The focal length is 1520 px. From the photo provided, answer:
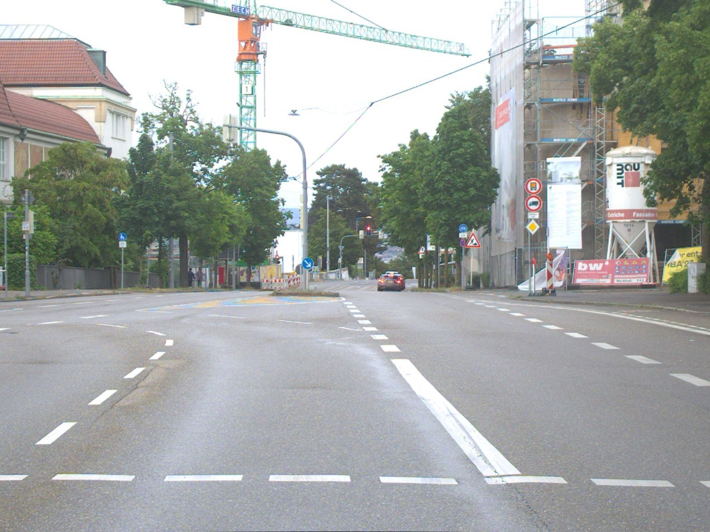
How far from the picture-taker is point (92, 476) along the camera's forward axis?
1010 centimetres

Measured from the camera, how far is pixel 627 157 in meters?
71.2

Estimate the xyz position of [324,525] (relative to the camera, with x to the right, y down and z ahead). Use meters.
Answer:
(-0.17, 1.39, 8.21)

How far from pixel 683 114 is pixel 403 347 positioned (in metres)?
24.8

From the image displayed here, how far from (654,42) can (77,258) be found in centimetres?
3546

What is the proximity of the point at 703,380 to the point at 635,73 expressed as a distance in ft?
129

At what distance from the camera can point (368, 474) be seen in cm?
1023

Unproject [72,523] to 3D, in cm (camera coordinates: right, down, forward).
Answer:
(-155, 141, 833)

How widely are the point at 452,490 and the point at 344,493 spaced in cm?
70

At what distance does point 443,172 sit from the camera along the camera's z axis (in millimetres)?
77367

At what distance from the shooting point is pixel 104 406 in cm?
1456

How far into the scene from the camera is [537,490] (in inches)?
374

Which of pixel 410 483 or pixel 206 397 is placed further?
pixel 206 397

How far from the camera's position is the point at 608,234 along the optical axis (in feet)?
251

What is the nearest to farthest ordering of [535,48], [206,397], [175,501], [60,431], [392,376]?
[175,501] < [60,431] < [206,397] < [392,376] < [535,48]

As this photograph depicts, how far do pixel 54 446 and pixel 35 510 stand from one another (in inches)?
122

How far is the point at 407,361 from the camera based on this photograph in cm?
2039

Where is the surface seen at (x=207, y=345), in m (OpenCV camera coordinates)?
(-2.27, 1.23, 23.46)

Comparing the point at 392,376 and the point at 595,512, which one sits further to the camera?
the point at 392,376

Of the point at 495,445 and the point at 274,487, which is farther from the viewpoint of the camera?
the point at 495,445

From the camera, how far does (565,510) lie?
8961mm

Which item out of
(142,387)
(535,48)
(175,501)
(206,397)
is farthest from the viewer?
(535,48)

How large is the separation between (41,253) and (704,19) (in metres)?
34.1
